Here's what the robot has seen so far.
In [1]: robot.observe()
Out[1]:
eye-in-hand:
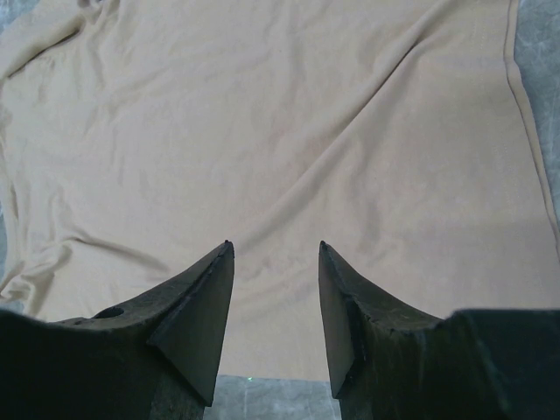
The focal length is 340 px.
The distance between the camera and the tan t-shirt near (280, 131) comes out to 32.0 centimetres.
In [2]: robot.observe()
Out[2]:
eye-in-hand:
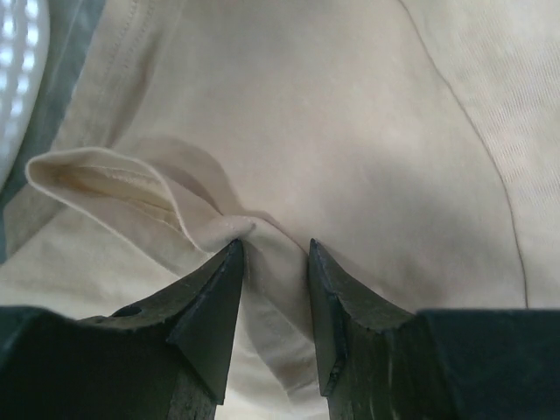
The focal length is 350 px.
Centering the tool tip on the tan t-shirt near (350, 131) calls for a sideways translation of 3.8 centimetres right.
